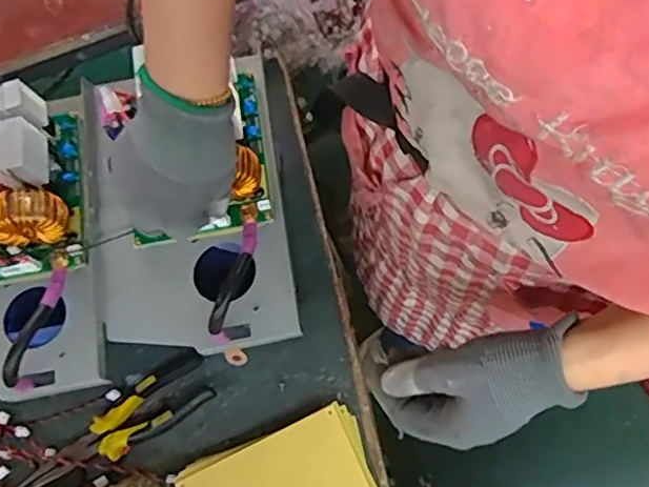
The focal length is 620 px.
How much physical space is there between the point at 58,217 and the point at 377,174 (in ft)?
0.897

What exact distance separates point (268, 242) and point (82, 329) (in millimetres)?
173

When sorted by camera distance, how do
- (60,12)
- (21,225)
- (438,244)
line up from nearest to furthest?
(438,244)
(21,225)
(60,12)

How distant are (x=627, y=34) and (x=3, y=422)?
62.9 centimetres

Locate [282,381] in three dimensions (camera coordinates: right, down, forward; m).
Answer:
(-0.038, 0.132, 0.598)

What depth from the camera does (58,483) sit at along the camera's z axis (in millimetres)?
599

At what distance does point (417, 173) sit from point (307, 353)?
0.841ft

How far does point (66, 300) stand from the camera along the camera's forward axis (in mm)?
565

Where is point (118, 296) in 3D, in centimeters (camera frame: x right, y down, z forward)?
(-17.4, 4.6, 56.0)

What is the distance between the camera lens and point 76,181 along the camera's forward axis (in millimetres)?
592

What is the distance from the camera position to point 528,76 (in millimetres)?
220

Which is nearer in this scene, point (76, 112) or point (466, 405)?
point (466, 405)

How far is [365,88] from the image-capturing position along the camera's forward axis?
17.61 inches

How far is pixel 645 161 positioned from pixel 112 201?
482mm

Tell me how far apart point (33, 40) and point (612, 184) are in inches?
24.77

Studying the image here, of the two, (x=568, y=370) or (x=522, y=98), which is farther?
(x=568, y=370)

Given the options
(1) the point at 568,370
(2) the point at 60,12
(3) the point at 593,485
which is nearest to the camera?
(1) the point at 568,370

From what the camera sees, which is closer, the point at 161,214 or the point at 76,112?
the point at 161,214

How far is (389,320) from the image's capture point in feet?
2.407

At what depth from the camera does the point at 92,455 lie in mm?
591

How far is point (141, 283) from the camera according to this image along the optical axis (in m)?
0.563

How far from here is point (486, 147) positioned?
0.953 ft

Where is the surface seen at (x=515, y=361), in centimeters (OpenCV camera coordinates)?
(11.1, 6.8, 34.6)
